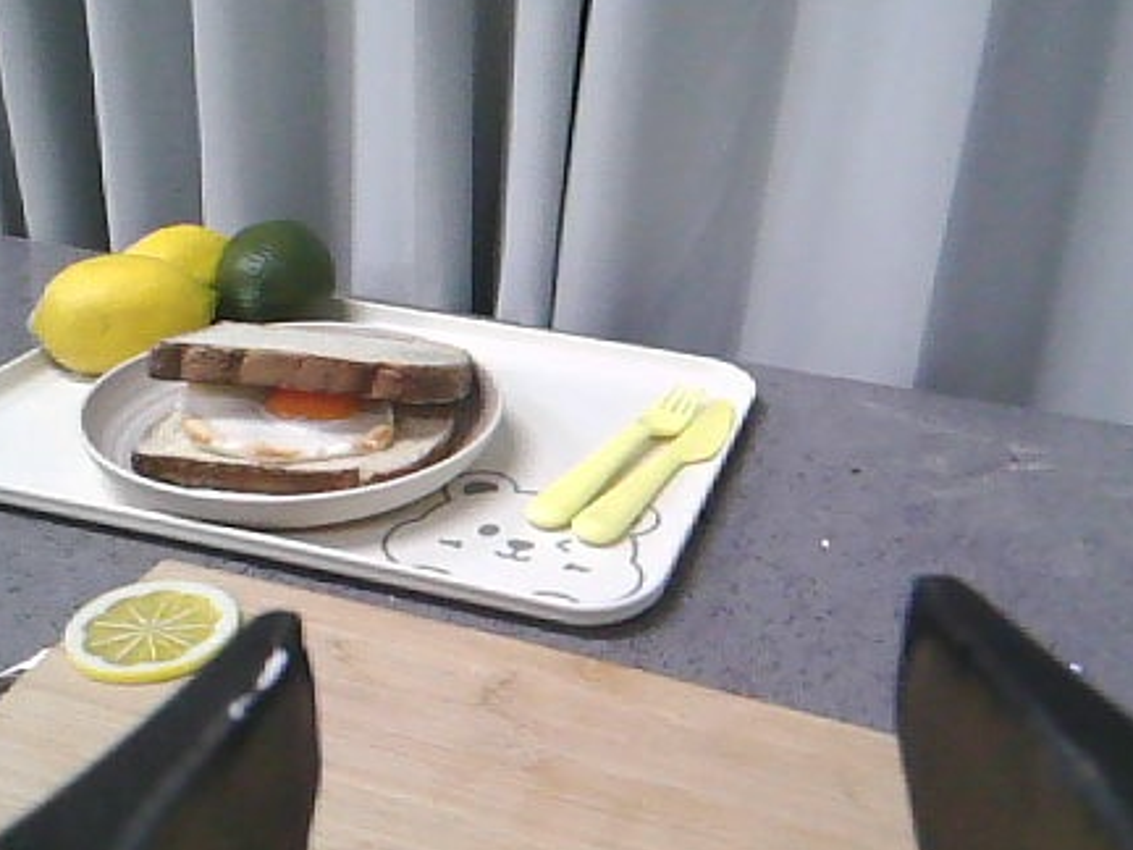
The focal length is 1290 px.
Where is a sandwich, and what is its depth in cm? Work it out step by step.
Position in the image: (289, 407)
Edges: (175, 406), (474, 414)
Size in pixels = sqrt((474 - 175)**2 + (414 - 406)**2) = 299 px
Real size ~ 14.0 cm
Depth = focal length * real size / size in pixels = 1290 * 14.0 / 299 = 60.4 cm
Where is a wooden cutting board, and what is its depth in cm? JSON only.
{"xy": [544, 819], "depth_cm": 39.1}
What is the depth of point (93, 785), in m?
0.084
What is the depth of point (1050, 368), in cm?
77.7
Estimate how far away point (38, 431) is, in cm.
63.9
